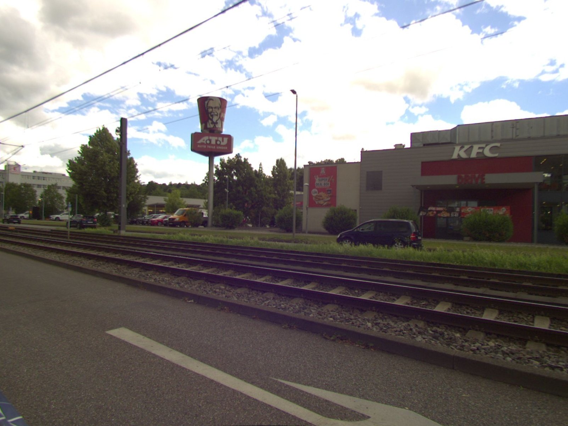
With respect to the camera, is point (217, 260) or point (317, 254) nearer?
point (217, 260)

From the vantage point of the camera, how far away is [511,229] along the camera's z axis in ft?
74.0

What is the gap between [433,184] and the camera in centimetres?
2620

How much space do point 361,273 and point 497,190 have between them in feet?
81.5

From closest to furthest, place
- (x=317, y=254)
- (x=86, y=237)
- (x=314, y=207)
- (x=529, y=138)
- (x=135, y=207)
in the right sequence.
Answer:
(x=317, y=254) → (x=86, y=237) → (x=529, y=138) → (x=314, y=207) → (x=135, y=207)

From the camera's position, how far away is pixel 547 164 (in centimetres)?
3229

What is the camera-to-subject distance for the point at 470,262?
33.8ft

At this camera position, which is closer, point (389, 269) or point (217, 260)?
point (389, 269)

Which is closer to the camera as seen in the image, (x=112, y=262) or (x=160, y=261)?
(x=112, y=262)

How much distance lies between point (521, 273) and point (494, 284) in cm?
227

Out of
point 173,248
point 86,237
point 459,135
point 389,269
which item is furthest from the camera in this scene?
point 459,135

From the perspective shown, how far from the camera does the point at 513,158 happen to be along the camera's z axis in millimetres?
28532

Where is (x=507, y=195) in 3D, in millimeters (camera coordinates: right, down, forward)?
(17469, -1364, 28692)

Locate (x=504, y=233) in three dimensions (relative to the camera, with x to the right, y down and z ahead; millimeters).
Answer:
(13544, 1207, 22503)

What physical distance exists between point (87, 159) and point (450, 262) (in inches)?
1712

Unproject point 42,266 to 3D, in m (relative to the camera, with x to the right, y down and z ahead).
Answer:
(-7.42, 1.60, 10.55)

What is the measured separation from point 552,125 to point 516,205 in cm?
681

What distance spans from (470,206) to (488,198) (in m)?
1.41

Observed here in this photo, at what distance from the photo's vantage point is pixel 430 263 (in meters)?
10.5

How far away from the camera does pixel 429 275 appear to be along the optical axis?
8372 millimetres

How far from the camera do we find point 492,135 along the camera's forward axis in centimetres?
3061

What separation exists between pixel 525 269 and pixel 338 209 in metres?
19.6

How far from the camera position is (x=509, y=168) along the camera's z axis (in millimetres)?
28624
